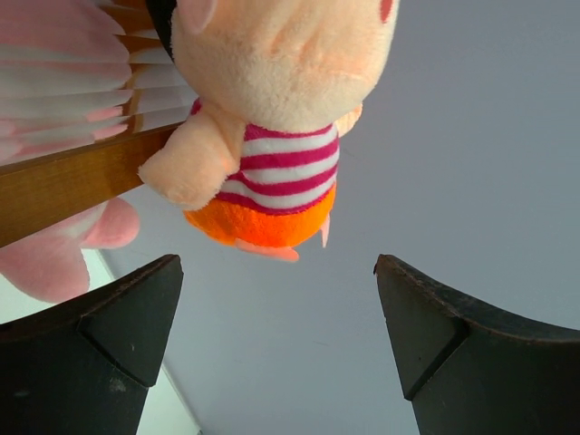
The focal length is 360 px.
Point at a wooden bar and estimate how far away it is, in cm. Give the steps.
Pixel: (47, 189)
Edge pixels: (71, 149), (96, 205)
Size in pixels = sqrt((96 - 71)^2 + (205 - 149)^2) = 61 px
Actual size: about 2.2 cm
Distance from the camera = focal length * actual size / size in pixels = 360 * 2.2 / 61 = 13.0 cm
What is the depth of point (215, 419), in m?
0.807
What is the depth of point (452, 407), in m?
0.082
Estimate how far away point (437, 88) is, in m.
0.260
